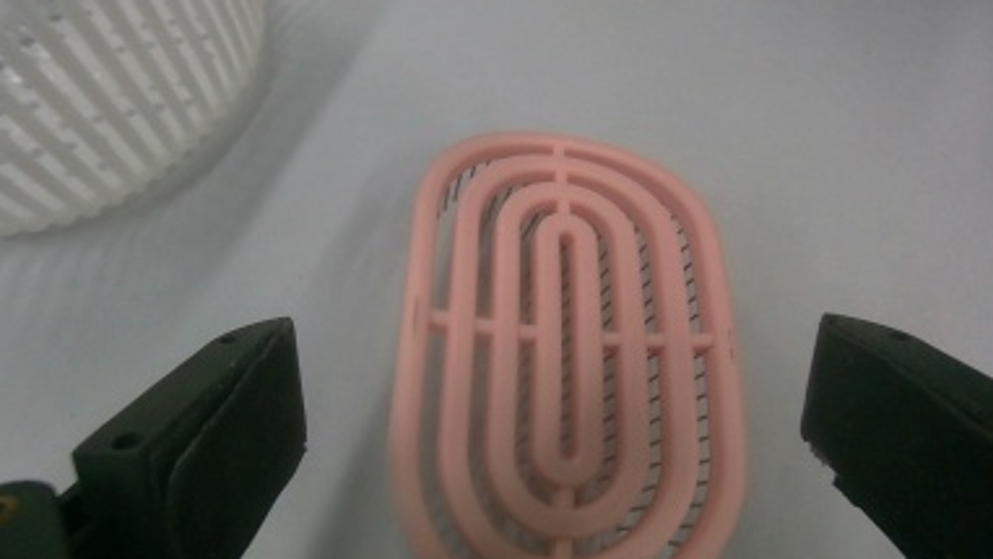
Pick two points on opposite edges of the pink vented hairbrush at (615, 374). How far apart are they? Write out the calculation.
Actual size: about 7.0 cm
Opposite edges: (399, 374), (736, 374)
Size in the image = 736 - 399 = 337 px
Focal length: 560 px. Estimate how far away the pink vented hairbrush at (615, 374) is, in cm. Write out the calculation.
Depth = focal length * actual size / size in the image = 560 * 7.0 / 337 = 11.6 cm
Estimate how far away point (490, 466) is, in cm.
10.9
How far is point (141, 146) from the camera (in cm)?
13.8
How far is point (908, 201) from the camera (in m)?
0.186
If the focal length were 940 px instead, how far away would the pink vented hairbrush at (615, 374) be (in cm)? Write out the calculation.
Depth = focal length * actual size / size in the image = 940 * 7.0 / 337 = 19.5 cm
